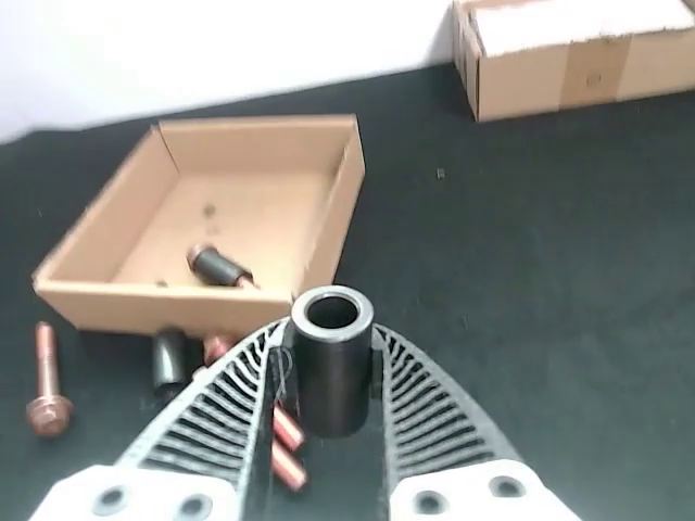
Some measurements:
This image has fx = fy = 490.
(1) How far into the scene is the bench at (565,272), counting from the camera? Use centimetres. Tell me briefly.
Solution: The bench sits about 26.4 cm away.
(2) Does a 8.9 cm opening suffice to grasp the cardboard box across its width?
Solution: no
